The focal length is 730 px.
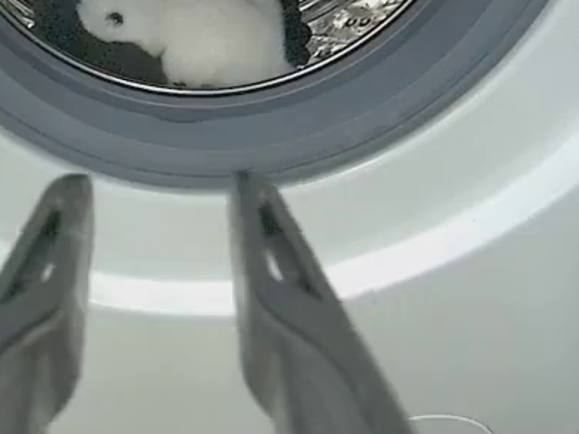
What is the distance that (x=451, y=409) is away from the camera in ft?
1.76

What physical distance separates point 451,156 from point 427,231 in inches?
1.93

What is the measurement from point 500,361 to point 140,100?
0.959ft

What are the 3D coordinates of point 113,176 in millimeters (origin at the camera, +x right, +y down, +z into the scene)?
(-97, -23, 398)

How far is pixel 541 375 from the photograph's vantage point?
0.53 meters

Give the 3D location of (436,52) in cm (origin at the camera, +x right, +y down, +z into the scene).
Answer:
(7.6, -8.7, 39.7)

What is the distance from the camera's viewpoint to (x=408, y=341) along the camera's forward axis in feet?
1.59

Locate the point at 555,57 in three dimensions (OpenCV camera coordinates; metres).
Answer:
(0.136, -0.083, 0.398)

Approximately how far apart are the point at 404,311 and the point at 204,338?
0.12 metres

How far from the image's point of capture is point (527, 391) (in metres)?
0.54

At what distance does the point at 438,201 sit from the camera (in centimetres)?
44.0

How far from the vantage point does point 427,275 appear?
0.45m

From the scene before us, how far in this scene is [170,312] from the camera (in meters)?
0.44

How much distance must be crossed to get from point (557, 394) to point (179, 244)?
0.968 feet

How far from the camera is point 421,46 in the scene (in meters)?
0.41

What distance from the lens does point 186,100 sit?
449 mm
